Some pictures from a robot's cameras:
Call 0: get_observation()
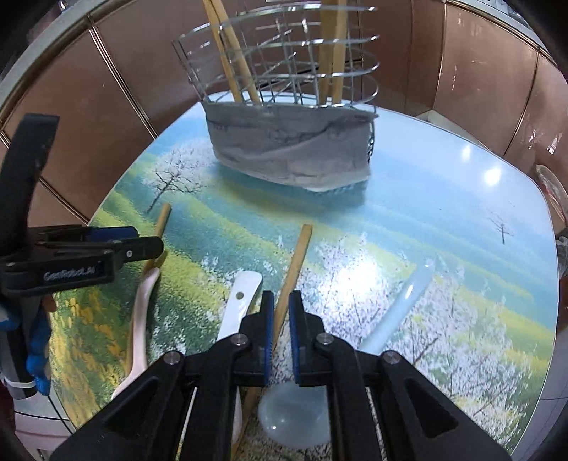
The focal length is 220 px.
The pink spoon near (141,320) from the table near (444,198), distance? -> 10.6 inches
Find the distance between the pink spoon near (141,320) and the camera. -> 5.3 inches
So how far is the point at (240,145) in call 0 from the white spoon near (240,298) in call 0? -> 4.1 inches
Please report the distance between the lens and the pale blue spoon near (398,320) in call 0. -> 4.6 inches
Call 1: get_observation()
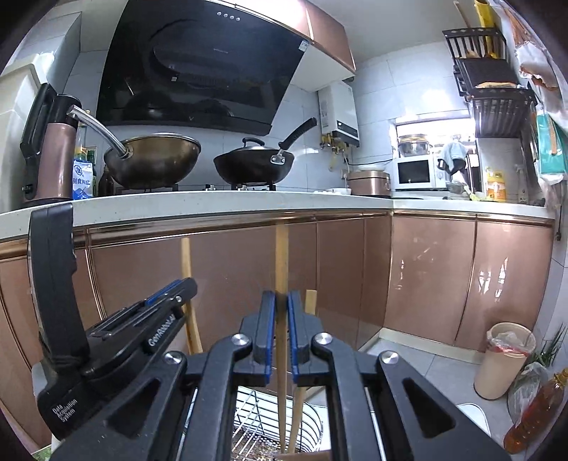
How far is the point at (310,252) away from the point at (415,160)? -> 47.8 inches
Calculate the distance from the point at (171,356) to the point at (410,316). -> 46.1 inches
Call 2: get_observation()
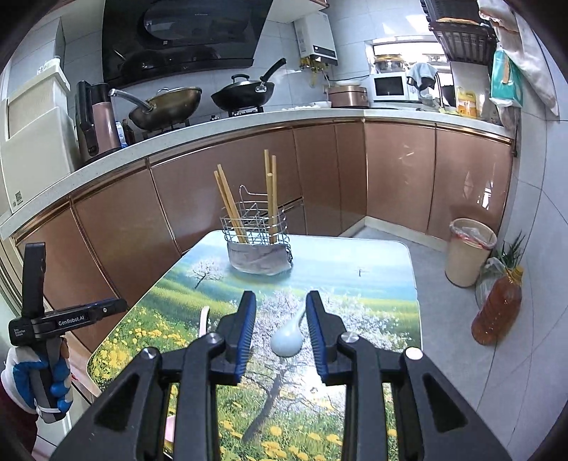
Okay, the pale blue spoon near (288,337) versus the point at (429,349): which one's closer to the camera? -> the pale blue spoon near (288,337)
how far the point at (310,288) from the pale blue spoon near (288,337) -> 4.9 inches
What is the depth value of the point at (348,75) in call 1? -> 40.9 inches
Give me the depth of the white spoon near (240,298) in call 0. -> 5.4 inches
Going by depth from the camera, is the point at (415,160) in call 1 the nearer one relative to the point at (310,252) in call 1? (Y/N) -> N
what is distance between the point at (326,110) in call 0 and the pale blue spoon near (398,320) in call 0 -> 5.1 inches
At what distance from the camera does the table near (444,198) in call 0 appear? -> 5.8 inches
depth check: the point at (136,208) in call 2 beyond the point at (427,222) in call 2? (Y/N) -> N
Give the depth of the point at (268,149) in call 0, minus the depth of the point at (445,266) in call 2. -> -30.9 inches
